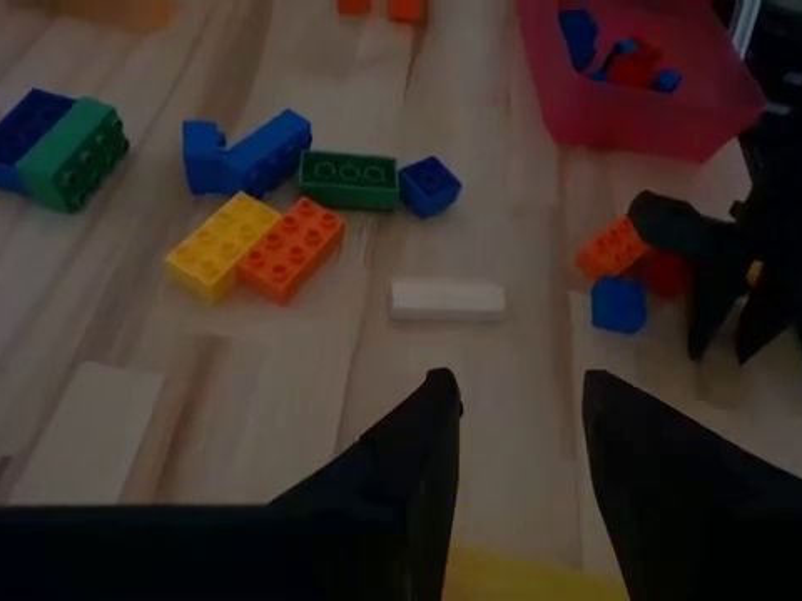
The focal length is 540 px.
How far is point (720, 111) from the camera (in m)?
0.448
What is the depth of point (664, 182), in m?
0.476
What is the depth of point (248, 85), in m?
0.405
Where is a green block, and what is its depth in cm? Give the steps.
Pixel: (81, 149)
Endpoints: (35, 200), (117, 115)
Size in pixels = √((117 − 35)² + (200 − 115)²) = 118 px
Physical size ≈ 6.8 cm
Distance from the camera = focal length × physical size ÷ size in pixels = 540 × 6.8 ÷ 118 = 31.1 cm
